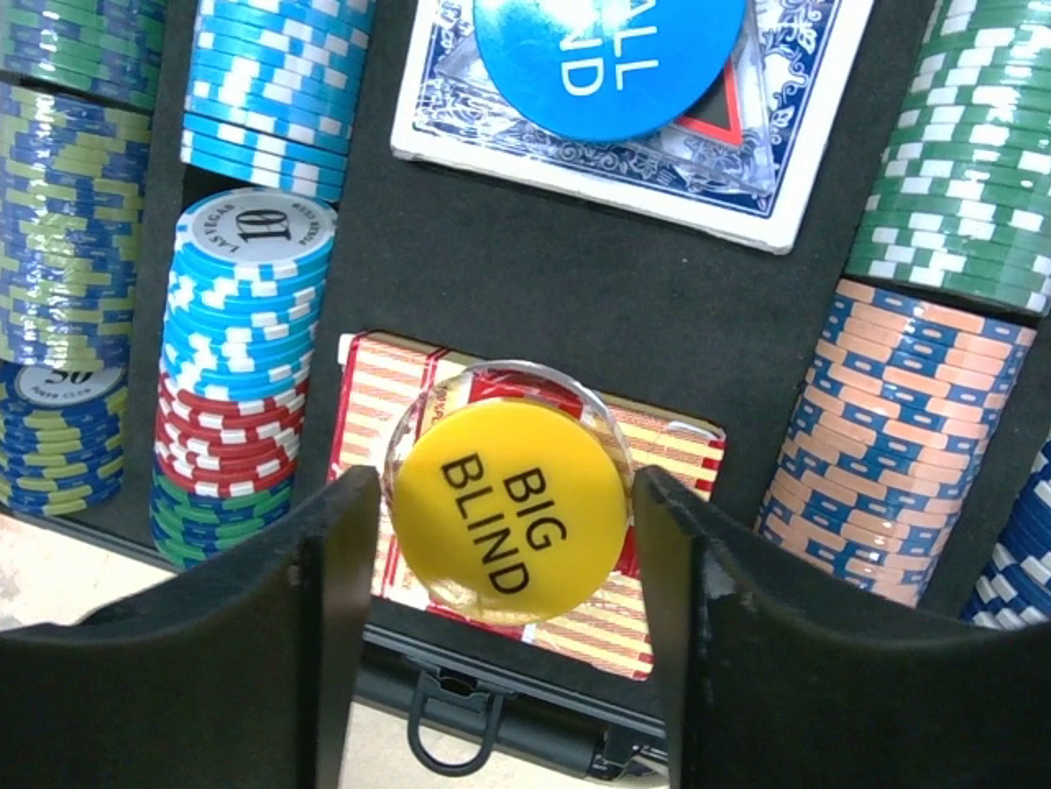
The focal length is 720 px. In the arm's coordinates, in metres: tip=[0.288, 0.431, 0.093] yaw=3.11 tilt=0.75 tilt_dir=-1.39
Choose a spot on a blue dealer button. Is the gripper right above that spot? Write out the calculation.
Blue dealer button: at (610, 41)
Going straight down, the gripper lands at: (508, 477)
Error right in the image ≈ 0.020 m
Error up in the image ≈ 0.084 m
Image right, in the arm's axes = (cos(yaw), sin(yaw)) = (cos(3.11), sin(3.11)) = (-1.000, 0.032)
Image up, in the arm's axes = (-sin(yaw), cos(yaw)) = (-0.032, -1.000)
Move = error right · image right + error up · image up = 0.020 · (-1.000, 0.032) + 0.084 · (-0.032, -1.000) = (-0.023, -0.083) m
Target = tip + move = (0.288, 0.431) + (-0.023, -0.083) = (0.265, 0.348) m
Length of the move = √((-0.023)² + (-0.083)²) = 0.086 m
Lined up (within 0.02 m)? 0.086 ≥ 0.02, so no
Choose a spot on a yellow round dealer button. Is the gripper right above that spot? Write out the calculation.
Yellow round dealer button: at (511, 510)
Going straight down, the gripper lands at: (508, 477)
Error right in the image ≈ 0.001 m
Error up in the image ≈ -0.007 m
Image right, in the arm's axes = (cos(yaw), sin(yaw)) = (cos(3.11), sin(3.11)) = (-1.000, 0.032)
Image up, in the arm's axes = (-sin(yaw), cos(yaw)) = (-0.032, -1.000)
Move = error right · image right + error up · image up = 0.001 · (-1.000, 0.032) + (-0.007) · (-0.032, -1.000) = (-0.001, 0.007) m
Target = tip + move = (0.288, 0.431) + (-0.001, 0.007) = (0.287, 0.438) m
Length of the move = √((-0.001)² + 0.007²) = 0.007 m
Lined up (within 0.02 m)? 0.007 < 0.02, so yes
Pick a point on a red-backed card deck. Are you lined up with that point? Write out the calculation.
Red-backed card deck: at (380, 387)
Going straight down, the gripper lands at: (508, 477)
Error right in the image ≈ -0.034 m
Error up in the image ≈ 0.017 m
Image right, in the arm's axes = (cos(yaw), sin(yaw)) = (cos(3.11), sin(3.11)) = (-1.000, 0.032)
Image up, in the arm's axes = (-sin(yaw), cos(yaw)) = (-0.032, -1.000)
Move = error right · image right + error up · image up = -0.034 · (-1.000, 0.032) + 0.017 · (-0.032, -1.000) = (0.033, -0.018) m
Target = tip + move = (0.288, 0.431) + (0.033, -0.018) = (0.321, 0.413) m
Length of the move = √(0.033² + (-0.018)²) = 0.038 m
Lined up (within 0.02 m)? 0.038 ≥ 0.02, so no
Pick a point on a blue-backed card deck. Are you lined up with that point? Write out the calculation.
Blue-backed card deck: at (462, 115)
Going straight down, the gripper lands at: (508, 477)
Error right in the image ≈ -0.012 m
Error up in the image ≈ 0.076 m
Image right, in the arm's axes = (cos(yaw), sin(yaw)) = (cos(3.11), sin(3.11)) = (-1.000, 0.032)
Image up, in the arm's axes = (-sin(yaw), cos(yaw)) = (-0.032, -1.000)
Move = error right · image right + error up · image up = -0.012 · (-1.000, 0.032) + 0.076 · (-0.032, -1.000) = (0.010, -0.076) m
Target = tip + move = (0.288, 0.431) + (0.010, -0.076) = (0.298, 0.355) m
Length of the move = √(0.010² + (-0.076)²) = 0.077 m
Lined up (within 0.02 m)? 0.077 ≥ 0.02, so no
